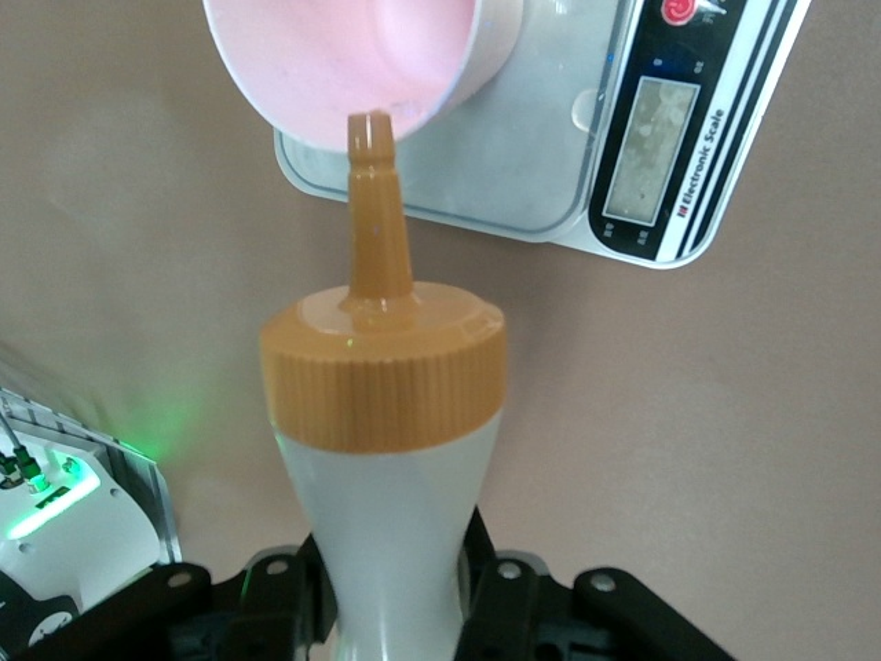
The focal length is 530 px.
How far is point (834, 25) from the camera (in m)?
0.186
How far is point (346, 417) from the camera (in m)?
0.088
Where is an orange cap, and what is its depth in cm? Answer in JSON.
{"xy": [383, 364], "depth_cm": 8.4}
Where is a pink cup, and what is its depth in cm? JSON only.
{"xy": [313, 62], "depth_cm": 16.0}
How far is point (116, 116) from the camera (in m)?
0.320
